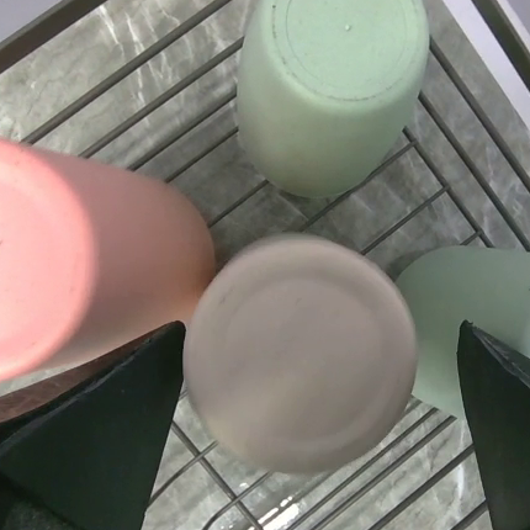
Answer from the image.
Q1. how far ahead of the gripper tips is the pale green cup at (333, 58) along its axis
Report lengths in mm.
A1. The pale green cup at (333, 58): 62 millimetres.

Q2. Quick one: lateral offset from the jaws to the orange mug at (64, 255), in mm?
A2. Around 60 millimetres to the left.

Q3. Where does the pale green cup at (333, 58) sit laterally compared with the fingertips, in mm?
A3. Best guess: 4 millimetres to the right.

